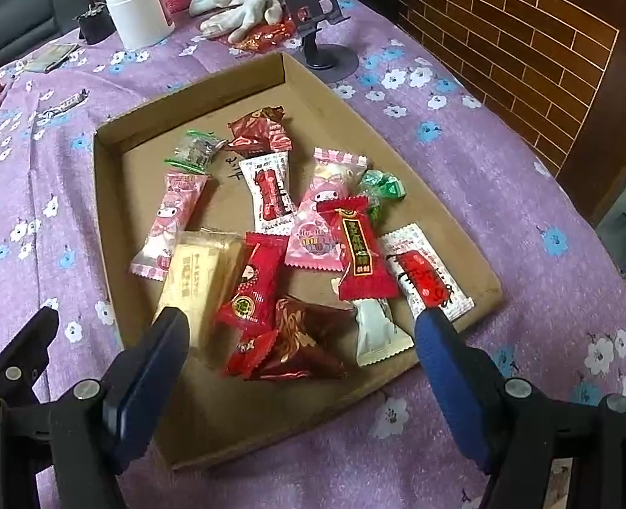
The image puts the dark phone stand near (315, 3) at a depth of 31 centimetres.
The image puts the spot at (490, 415) at a depth of 7 centimetres.
The image puts the white jar near (138, 9) at a depth of 40 centimetres.
The image puts the yellow biscuit packet near (199, 284) at a depth of 23 centimetres.
The image puts the green candy near (382, 186) at a depth of 25 centimetres.
The image puts the spot at (99, 231) at a depth of 24 centimetres.
In this photo, of the spot at (136, 155) and the shallow cardboard tray near (214, 412), the more distant one is the spot at (136, 155).
Checking the spot at (164, 152) against the spot at (67, 75), the farther from the camera turns out to be the spot at (67, 75).
